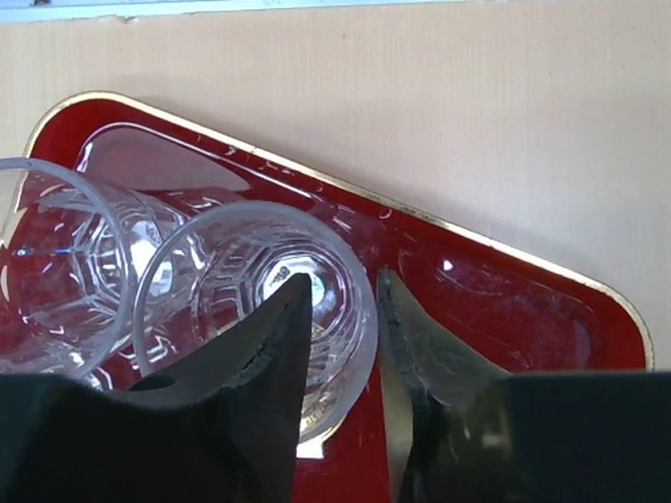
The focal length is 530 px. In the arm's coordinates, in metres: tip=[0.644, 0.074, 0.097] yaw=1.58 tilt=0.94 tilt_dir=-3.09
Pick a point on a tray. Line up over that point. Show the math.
Tray: at (519, 305)
Where the gripper would land: (354, 277)
Gap right in the picture ~ 0.061 m
Gap up in the picture ~ -0.013 m
Picture right, in the arm's axes = (cos(yaw), sin(yaw)) = (cos(1.58), sin(1.58)) = (-0.009, 1.000)
Picture up, in the arm's axes = (-sin(yaw), cos(yaw)) = (-1.000, -0.009)
Move = gap right * picture right + gap up * picture up = 0.061 * (-0.009, 1.000) + (-0.013) * (-1.000, -0.009) = (0.012, 0.061) m
Goal = tip + move = (0.644, 0.074) + (0.012, 0.061) = (0.656, 0.135) m
Length of the move = sqrt(0.012**2 + 0.061**2) = 0.062 m
Lined up to begin with (within 0.02 m)? 0.062 >= 0.02, so no
